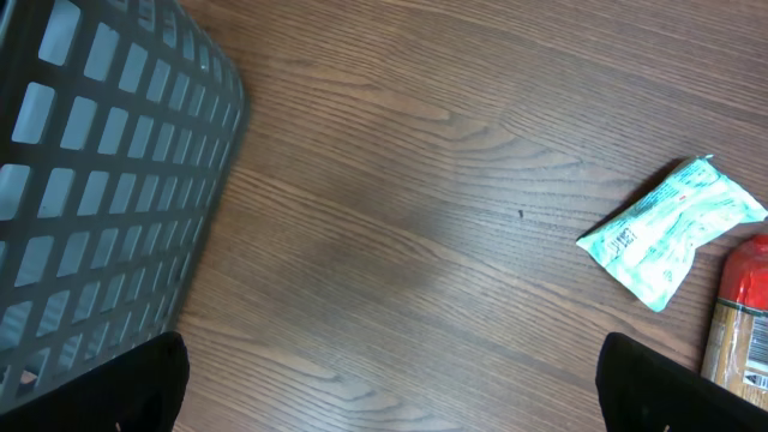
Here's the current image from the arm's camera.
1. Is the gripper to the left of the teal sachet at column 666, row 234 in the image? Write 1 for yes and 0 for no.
1
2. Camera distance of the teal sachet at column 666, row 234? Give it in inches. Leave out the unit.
13.2
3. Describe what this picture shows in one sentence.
A wooden surface with a grey plastic basket on the left, and a small mint-green packet and a partly visible red-topped item with a barcode label on the right, with two dark gripper tips at the bottom edge.
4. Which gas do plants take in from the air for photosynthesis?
Carbon dioxide
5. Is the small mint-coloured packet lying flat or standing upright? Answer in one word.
Flat
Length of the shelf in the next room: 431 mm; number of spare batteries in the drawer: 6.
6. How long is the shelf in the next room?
The shelf in the next room is 431 mm long.
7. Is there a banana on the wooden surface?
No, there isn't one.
